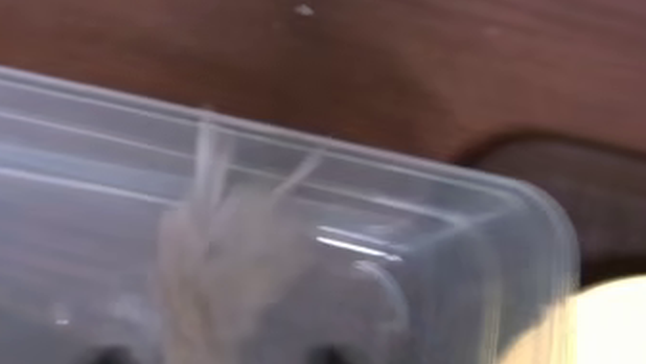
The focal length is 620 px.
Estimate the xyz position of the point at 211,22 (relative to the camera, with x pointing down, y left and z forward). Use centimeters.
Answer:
(-8.1, 5.7, 30.9)

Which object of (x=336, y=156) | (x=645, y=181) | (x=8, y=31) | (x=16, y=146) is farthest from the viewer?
(x=645, y=181)

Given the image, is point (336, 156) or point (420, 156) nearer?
point (336, 156)

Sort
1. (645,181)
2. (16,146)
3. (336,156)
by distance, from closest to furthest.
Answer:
(336,156), (16,146), (645,181)

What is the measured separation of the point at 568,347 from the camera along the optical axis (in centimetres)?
27.9

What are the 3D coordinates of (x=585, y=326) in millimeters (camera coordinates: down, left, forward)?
(59, -105, 279)

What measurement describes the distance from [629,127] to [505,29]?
0.244 feet

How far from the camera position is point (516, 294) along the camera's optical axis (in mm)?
199

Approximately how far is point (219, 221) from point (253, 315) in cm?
4.2

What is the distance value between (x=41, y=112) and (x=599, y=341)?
0.786 feet

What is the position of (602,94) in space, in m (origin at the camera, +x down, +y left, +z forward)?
(-0.043, -0.134, 0.329)

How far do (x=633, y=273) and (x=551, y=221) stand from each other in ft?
0.466

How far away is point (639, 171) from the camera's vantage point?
0.311 meters

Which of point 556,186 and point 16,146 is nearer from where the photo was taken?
point 16,146

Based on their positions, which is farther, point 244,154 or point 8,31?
point 8,31

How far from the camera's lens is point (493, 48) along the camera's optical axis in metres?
0.328

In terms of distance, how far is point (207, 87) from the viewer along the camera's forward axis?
0.298 meters

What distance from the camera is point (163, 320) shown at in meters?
0.259

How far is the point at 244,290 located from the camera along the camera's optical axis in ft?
0.874

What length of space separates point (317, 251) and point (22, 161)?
0.456 feet

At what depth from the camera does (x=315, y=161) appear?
0.632ft

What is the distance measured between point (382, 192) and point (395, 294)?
84 millimetres

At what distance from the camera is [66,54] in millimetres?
292
